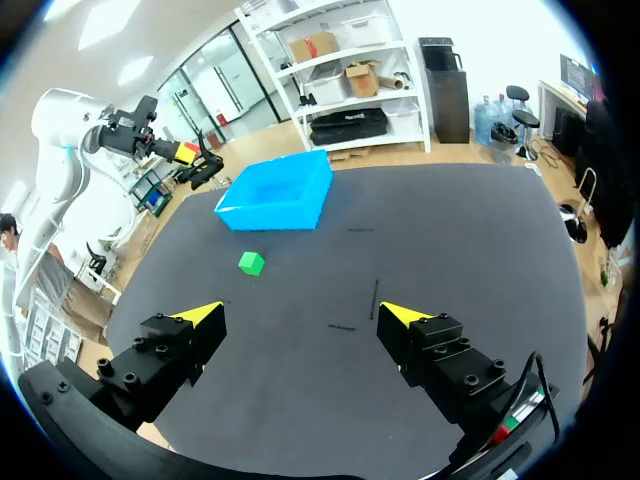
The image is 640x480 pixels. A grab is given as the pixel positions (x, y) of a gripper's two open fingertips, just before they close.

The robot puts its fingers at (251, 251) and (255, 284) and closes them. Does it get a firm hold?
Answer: Yes

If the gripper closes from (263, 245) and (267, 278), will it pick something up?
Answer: No

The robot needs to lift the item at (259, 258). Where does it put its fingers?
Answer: [[243, 281], [260, 251]]

